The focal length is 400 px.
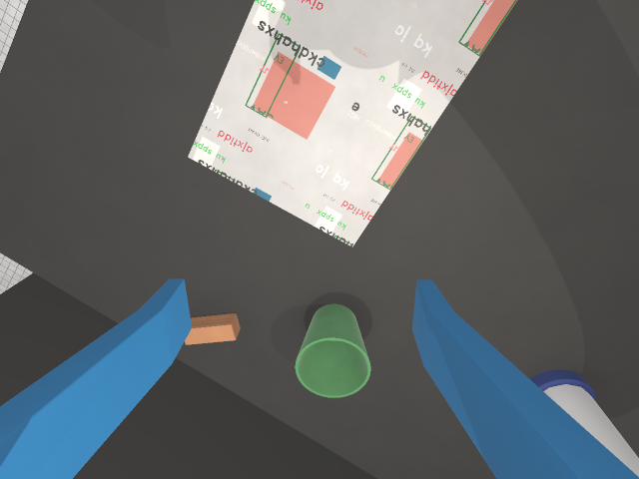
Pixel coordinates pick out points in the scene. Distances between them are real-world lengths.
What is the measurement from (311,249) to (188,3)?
0.278 m

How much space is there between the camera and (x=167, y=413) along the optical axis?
2.757ft

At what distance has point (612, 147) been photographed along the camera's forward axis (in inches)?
15.92

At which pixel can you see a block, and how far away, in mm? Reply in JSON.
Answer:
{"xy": [213, 328], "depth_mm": 488}

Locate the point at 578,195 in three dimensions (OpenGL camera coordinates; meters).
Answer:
(0.278, 0.048, -0.425)

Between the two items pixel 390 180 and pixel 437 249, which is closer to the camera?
pixel 390 180

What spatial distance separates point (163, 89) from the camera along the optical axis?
0.406 meters

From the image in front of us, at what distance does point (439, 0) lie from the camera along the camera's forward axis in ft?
1.189

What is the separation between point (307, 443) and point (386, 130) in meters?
0.894

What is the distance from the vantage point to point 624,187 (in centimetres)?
42.0

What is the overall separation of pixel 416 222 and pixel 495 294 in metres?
0.138

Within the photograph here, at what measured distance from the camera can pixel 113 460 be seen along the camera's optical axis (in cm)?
70.7

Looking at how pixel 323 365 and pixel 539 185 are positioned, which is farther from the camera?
pixel 323 365

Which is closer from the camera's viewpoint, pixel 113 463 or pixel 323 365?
pixel 323 365

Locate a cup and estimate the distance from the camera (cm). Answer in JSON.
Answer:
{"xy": [332, 357], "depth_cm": 48.9}

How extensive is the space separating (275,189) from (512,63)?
26.7 cm

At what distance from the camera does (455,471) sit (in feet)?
1.964

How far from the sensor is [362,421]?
569 millimetres

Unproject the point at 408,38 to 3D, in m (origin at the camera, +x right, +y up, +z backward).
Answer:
(0.085, 0.191, -0.376)
